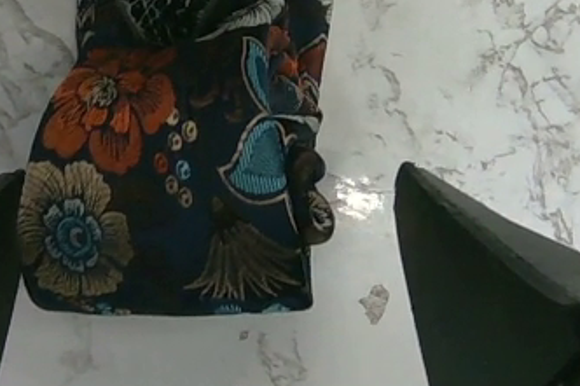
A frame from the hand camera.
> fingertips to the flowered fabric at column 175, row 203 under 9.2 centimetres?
yes
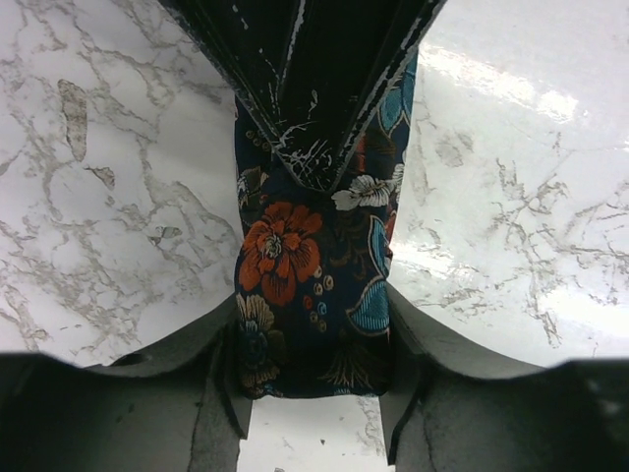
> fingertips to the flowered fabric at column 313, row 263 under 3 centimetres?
no
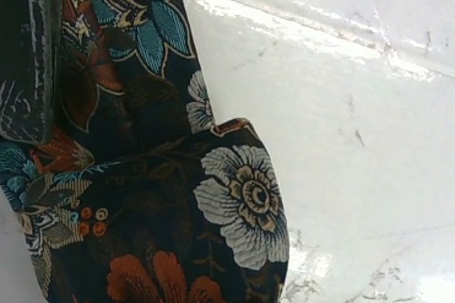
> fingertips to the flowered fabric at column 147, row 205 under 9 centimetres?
yes
